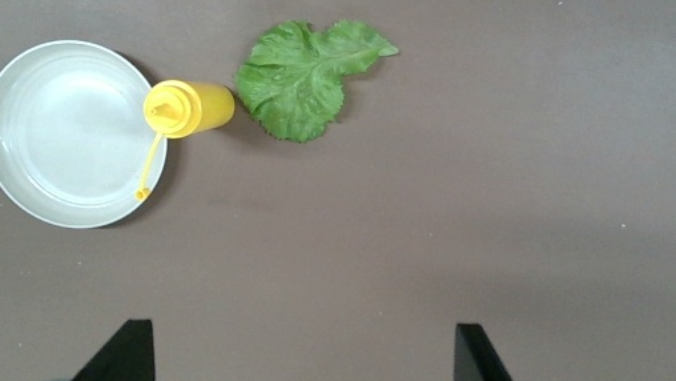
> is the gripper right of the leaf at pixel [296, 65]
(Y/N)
Y
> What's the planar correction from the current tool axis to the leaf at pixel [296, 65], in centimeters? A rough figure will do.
left 3; up 10
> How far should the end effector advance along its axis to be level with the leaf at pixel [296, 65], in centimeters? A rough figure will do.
39
